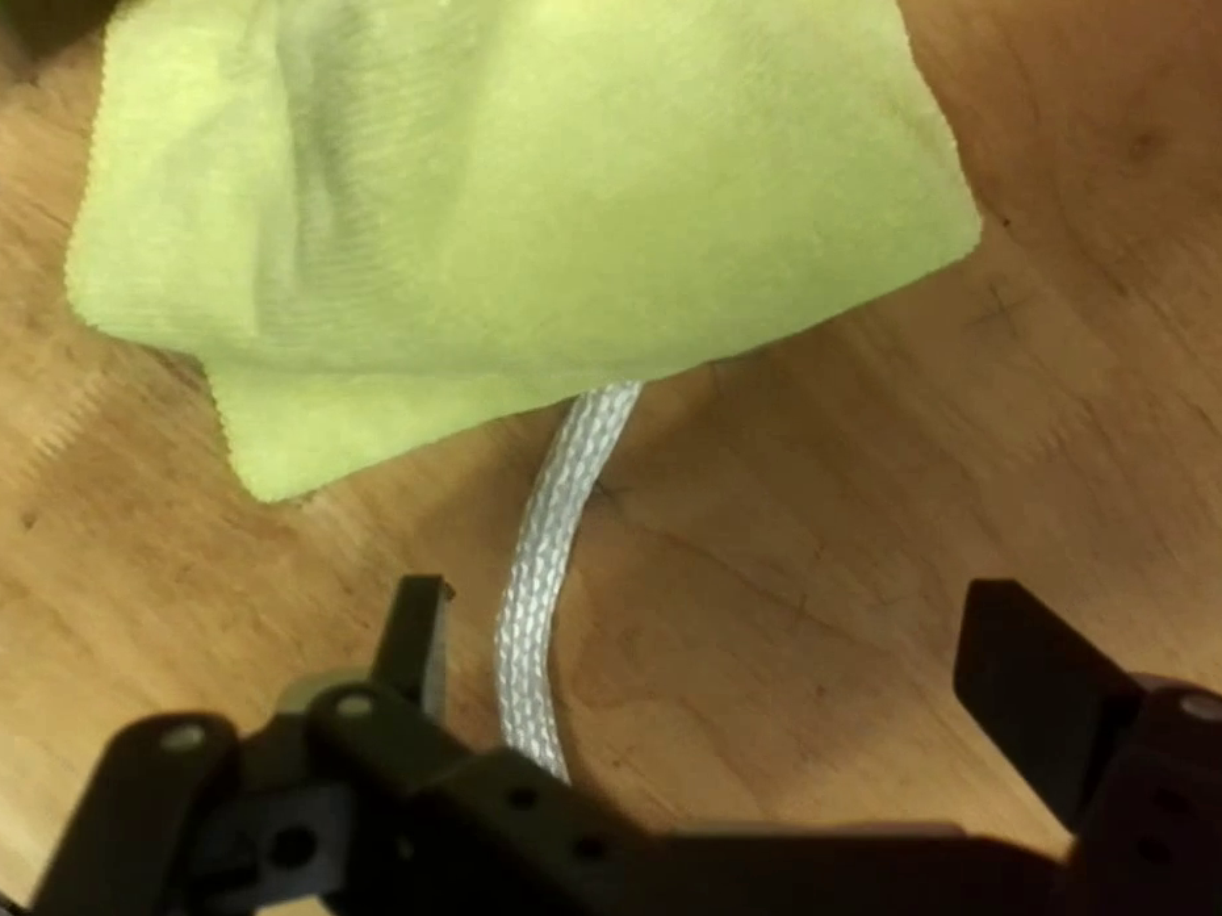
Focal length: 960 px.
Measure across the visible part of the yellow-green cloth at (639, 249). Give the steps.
True size ~ 15.7 cm
Edge pixels: (70, 249), (967, 249)
Size in pixels = 967 - 70 = 897 px
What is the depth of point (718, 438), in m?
0.225
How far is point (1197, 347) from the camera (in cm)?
21.7
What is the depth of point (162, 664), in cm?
24.4
